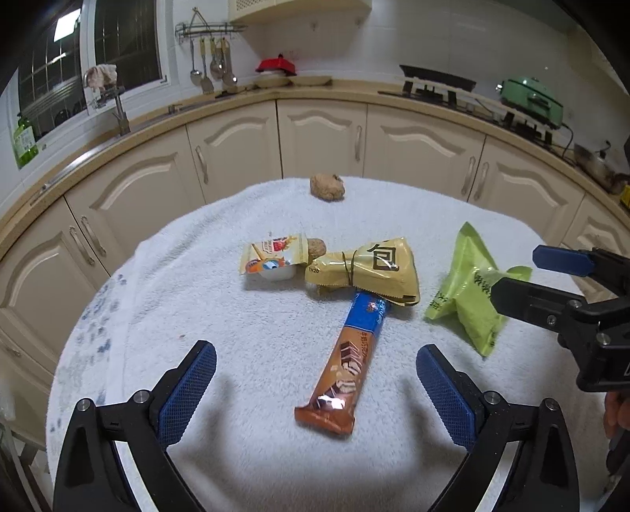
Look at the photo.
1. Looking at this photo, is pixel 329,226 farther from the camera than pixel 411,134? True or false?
False
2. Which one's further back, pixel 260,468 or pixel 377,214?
My answer is pixel 377,214.
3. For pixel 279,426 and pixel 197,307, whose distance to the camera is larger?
Pixel 197,307 is deeper.
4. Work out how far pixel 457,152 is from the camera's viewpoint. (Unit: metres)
I'd say 0.611 m.
